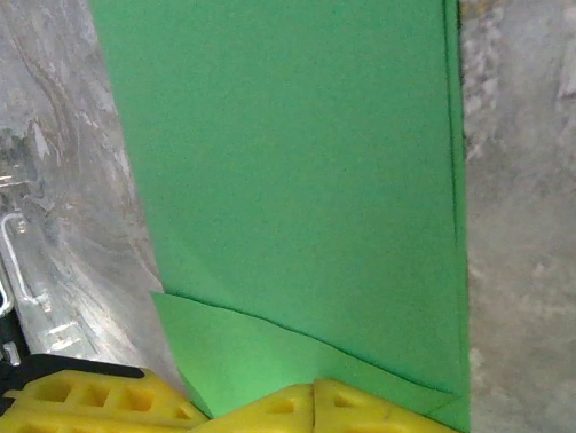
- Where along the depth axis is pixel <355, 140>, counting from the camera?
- 0.069 metres
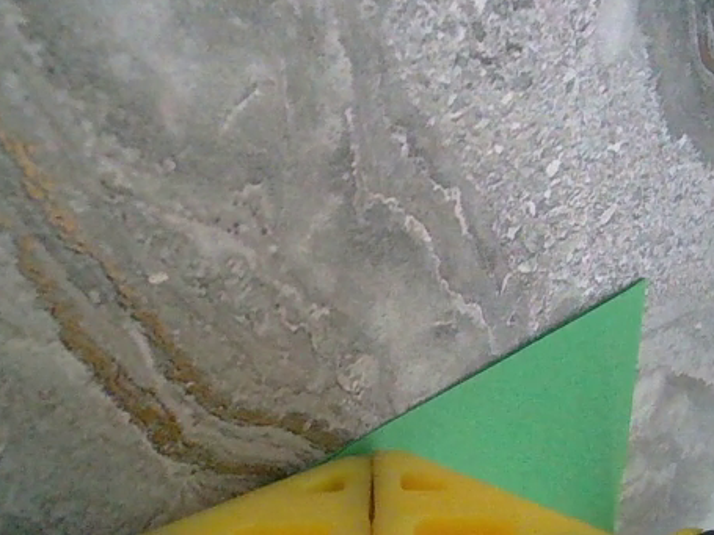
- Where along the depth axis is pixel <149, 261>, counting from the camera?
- 0.064 metres
